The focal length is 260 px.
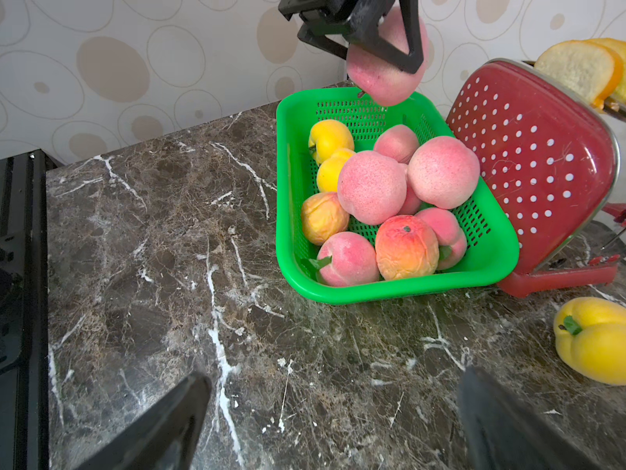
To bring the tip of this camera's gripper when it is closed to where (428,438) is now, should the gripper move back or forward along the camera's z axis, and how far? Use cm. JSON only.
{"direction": "forward", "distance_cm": 16.2}

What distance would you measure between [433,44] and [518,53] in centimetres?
17.9

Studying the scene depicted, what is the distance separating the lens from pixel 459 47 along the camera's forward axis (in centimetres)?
49.1

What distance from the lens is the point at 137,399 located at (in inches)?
11.64

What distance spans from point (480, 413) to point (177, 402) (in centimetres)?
9.2

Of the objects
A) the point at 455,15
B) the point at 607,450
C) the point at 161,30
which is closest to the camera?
the point at 607,450

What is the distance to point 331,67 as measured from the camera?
0.732m

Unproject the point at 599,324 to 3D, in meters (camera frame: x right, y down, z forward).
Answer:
(0.296, 0.086, 0.245)

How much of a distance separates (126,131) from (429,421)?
2.368ft

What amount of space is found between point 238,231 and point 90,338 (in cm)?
20.6

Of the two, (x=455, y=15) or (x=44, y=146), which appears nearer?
(x=455, y=15)

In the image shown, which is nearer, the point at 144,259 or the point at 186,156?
the point at 144,259

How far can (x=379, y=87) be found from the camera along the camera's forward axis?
24.9cm

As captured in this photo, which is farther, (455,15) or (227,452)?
(455,15)

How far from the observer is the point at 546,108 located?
0.247 meters

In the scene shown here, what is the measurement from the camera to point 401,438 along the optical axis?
259 mm

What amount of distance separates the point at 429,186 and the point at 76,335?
1.475 feet

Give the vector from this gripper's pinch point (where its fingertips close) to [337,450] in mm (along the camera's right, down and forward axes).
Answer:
(15, 146, 163)

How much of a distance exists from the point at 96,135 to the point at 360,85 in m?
0.580

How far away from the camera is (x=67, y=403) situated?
11.73 inches

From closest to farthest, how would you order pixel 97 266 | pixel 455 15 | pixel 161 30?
pixel 97 266 < pixel 455 15 < pixel 161 30

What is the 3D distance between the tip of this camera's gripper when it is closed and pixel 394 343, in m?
0.244

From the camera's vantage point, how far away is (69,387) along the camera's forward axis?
0.307m

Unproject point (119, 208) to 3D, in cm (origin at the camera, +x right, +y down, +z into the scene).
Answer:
(-30.9, -4.0, 45.4)

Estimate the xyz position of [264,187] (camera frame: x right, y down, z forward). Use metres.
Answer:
(-0.082, -0.078, 0.471)

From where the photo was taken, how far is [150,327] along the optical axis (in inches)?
13.35

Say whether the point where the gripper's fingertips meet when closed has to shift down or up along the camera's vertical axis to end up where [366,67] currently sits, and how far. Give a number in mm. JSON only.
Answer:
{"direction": "up", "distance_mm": 198}
